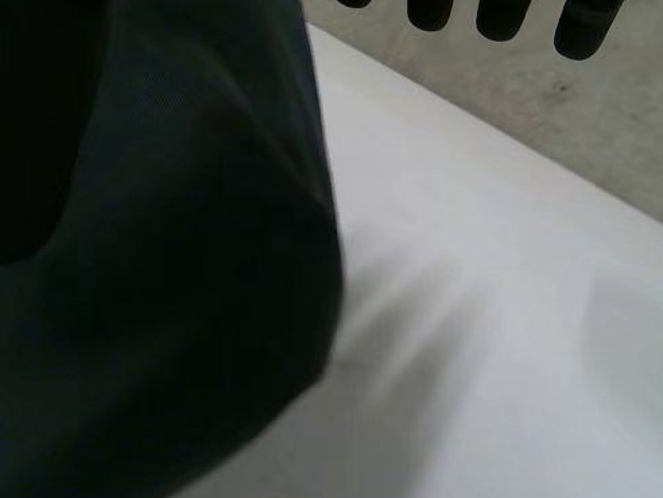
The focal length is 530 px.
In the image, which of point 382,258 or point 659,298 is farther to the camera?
point 659,298

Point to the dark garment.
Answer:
(82, 250)

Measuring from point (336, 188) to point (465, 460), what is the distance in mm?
196

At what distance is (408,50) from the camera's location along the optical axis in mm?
681

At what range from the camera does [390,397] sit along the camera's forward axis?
0.753ft

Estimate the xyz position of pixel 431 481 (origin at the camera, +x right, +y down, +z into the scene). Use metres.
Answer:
(0.038, 0.087, 0.205)

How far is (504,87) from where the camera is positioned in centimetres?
63.5

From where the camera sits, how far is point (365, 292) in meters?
0.280

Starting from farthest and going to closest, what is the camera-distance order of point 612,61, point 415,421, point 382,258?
point 612,61 → point 382,258 → point 415,421

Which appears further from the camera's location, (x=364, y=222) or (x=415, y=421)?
(x=364, y=222)

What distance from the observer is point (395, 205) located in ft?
1.210

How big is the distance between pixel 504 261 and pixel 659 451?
14.1 centimetres

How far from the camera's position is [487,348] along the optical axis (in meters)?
0.280

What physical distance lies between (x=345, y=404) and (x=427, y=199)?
0.217 meters

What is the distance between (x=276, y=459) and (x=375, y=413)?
4.8cm

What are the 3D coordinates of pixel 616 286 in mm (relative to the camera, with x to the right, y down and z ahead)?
(216, 28, 402)

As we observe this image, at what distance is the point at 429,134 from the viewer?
1.733 ft

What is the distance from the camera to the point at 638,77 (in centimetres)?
55.9
